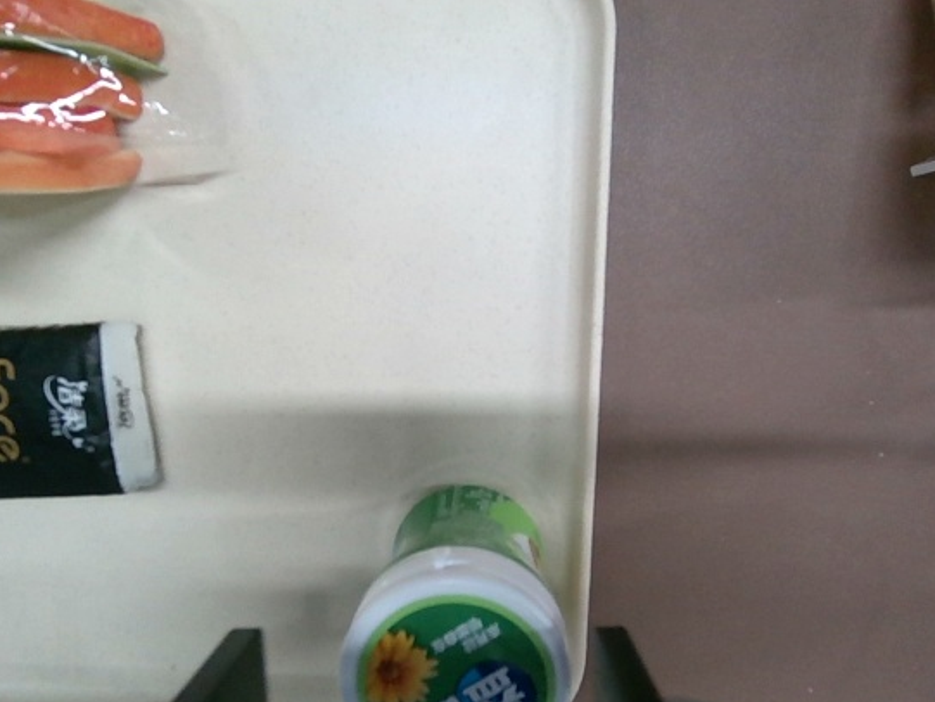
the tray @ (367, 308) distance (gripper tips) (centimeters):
11.3
